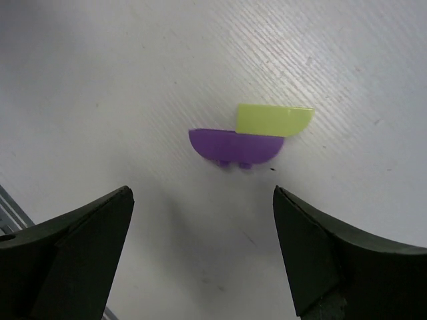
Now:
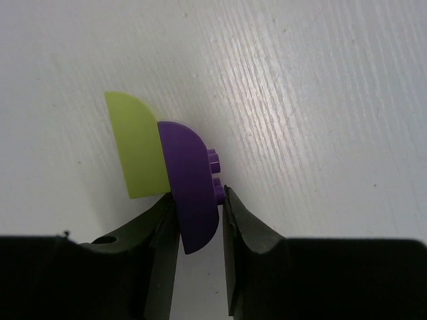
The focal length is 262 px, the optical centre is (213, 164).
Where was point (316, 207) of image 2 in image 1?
[389, 30]
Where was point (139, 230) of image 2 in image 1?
on the gripper
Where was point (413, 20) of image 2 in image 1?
out of view
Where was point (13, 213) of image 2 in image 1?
[141, 140]
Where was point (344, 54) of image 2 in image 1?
out of view
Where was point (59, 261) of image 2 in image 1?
on the gripper
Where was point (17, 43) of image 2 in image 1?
[107, 11]
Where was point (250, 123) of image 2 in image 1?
out of view
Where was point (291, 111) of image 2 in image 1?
out of view
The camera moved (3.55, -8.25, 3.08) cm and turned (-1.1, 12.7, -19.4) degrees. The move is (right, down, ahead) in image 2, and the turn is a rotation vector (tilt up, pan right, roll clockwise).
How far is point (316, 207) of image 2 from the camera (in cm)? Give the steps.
Match in image 1: (389, 30)
Lens distortion: small
Without the rotation = (389, 30) rotated by (1.1, -12.7, 19.4) degrees = (346, 90)
Parallax in y = 90 − 207 = -117 px
Pixels from centre = 90 − 164 = -74 px
Depth = (focal length × move down − pixels from centre × move ahead) ÷ parallax = (262 × (-8.25) − (-74) × 3.08) ÷ (-117) = (-2161.5 − (-227.92)) ÷ (-117) = -1933.58 ÷ (-117) = 16.5 cm
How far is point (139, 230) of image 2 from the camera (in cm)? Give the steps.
Match in image 1: it moves with the camera, so can't triangulate
Estimated depth ≈ 8.5 cm
